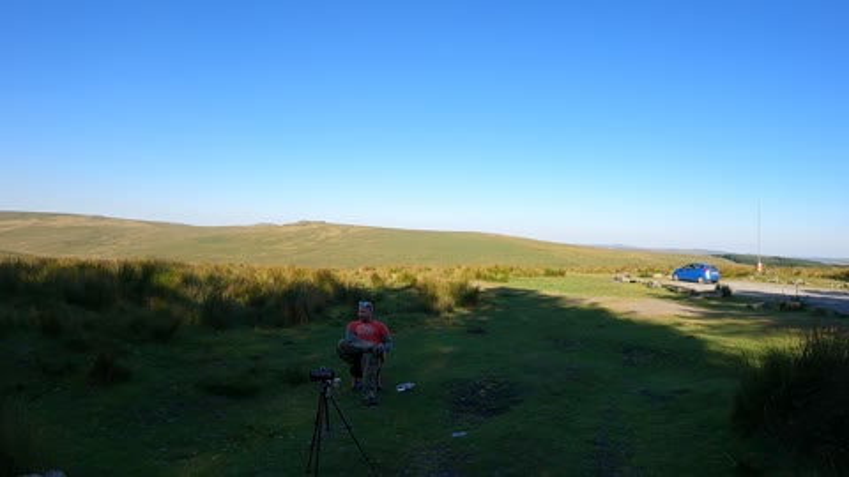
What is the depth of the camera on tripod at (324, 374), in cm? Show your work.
Endpoints: (309, 376), (335, 372)
Actual size: about 23.4 cm
Size in the image = sqrt((335 - 309)^2 + (376 - 372)^2) = 26 px
Focal length: about 680 px
Distance = focal length * actual size / size in the image = 680 * 23.4 / 26 = 612.0 cm
